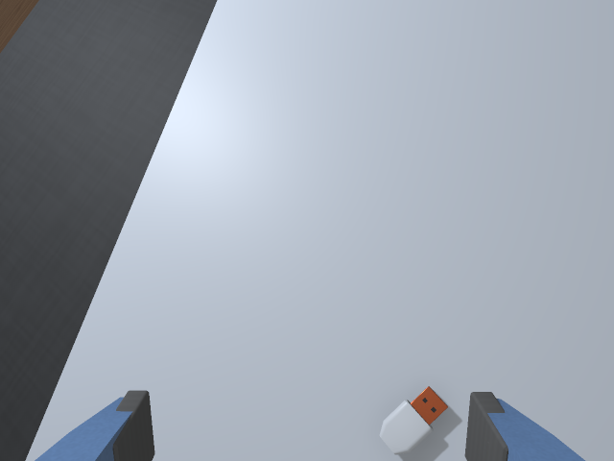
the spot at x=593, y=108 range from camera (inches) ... 9.1
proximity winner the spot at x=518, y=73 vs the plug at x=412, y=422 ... plug at x=412, y=422
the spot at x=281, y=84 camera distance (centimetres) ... 29.2
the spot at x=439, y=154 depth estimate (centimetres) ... 24.8
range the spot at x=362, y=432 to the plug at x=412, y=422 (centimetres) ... 2.7
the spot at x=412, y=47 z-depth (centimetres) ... 27.1
